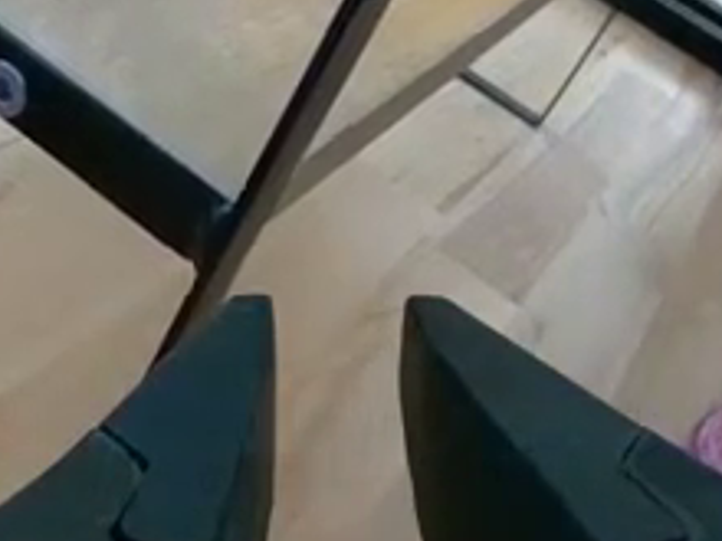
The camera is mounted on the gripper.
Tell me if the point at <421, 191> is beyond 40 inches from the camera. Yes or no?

no

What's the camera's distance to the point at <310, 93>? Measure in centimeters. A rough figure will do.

11 centimeters

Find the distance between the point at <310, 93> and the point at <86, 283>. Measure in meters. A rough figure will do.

0.22 meters

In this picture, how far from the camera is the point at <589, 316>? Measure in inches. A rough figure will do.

17 inches

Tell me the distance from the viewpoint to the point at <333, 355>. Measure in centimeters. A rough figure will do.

34 centimeters

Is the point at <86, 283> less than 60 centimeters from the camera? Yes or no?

yes

